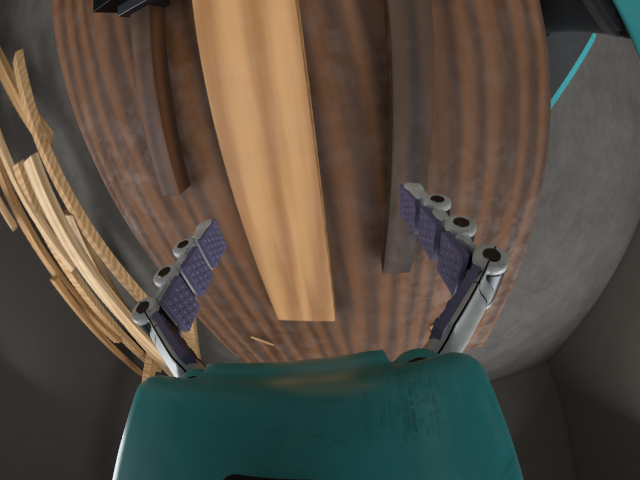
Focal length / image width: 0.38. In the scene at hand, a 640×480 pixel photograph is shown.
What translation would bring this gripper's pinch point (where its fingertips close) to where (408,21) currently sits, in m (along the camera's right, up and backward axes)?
(0.103, 0.220, -0.026)

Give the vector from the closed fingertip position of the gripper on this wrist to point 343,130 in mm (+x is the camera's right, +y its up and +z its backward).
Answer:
(39, 131, -152)

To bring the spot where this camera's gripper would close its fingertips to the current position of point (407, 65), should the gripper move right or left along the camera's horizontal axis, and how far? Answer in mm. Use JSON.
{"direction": "right", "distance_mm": 104}

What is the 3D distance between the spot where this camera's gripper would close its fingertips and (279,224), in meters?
0.227

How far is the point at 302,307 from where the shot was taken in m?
0.492

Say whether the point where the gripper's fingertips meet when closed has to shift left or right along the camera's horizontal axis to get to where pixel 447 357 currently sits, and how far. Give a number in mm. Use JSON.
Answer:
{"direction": "right", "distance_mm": 33}

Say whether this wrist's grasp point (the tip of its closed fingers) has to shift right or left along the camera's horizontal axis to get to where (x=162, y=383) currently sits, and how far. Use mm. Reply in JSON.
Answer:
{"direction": "left", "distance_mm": 29}

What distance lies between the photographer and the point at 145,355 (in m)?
1.776

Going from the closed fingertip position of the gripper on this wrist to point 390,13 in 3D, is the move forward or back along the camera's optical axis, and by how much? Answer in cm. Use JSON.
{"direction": "forward", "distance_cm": 2.4}

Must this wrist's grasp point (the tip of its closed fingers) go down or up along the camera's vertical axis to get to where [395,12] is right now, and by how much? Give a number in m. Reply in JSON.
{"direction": "up", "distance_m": 0.228}

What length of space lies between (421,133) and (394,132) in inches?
1.34

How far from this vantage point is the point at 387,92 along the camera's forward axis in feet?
0.863

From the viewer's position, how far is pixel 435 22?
0.193 m

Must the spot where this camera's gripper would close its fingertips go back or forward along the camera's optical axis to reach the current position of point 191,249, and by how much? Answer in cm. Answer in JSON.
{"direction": "back", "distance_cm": 2.9}

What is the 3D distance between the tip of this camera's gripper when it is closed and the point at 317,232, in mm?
223

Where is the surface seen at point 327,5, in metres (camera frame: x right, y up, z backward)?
(0.009, 0.284, -0.198)

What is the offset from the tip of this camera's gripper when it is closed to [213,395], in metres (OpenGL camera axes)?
(-0.014, -0.046, 0.110)

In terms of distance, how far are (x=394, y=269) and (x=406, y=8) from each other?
1.247 feet

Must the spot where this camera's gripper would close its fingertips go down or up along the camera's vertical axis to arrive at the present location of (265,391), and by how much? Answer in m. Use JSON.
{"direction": "down", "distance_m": 0.044}

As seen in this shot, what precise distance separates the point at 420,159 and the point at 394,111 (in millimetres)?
70
